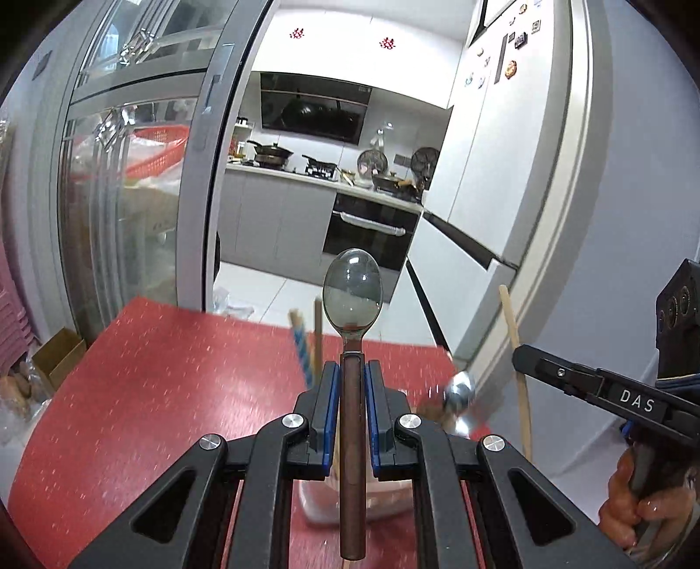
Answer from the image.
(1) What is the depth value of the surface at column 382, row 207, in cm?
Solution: approx. 176.0 centimetres
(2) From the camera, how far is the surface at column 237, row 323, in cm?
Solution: approx. 51.7 centimetres
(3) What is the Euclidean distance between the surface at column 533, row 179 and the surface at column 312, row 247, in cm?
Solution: approx. 160.6 centimetres
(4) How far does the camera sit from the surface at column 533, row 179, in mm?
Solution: approx. 445 millimetres
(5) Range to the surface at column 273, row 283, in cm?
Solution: approx. 187.6 centimetres
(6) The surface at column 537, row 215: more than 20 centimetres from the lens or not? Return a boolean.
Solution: true
